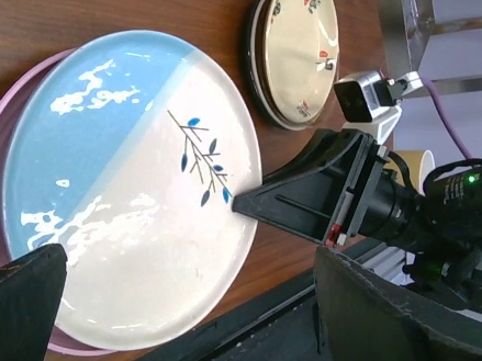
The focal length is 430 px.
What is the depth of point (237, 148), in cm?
34.9
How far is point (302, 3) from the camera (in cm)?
44.8
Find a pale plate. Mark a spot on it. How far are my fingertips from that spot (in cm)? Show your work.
Where the fingertips would meet: at (188, 251), depth ≈ 14.8 cm
Pale plate: at (133, 151), depth ≈ 27.2 cm
Forward = object depth − fingertip depth = 27.2 − 14.8 = 12.4 cm
Right of the fingertips ≈ -4.2 cm
Down from the fingertips ≈ -4.2 cm
Distance = √(forward² + right² + down²) = √(12.4² + (-4.2)² + (-4.2)²) = 13.7 cm
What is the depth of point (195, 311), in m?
0.315
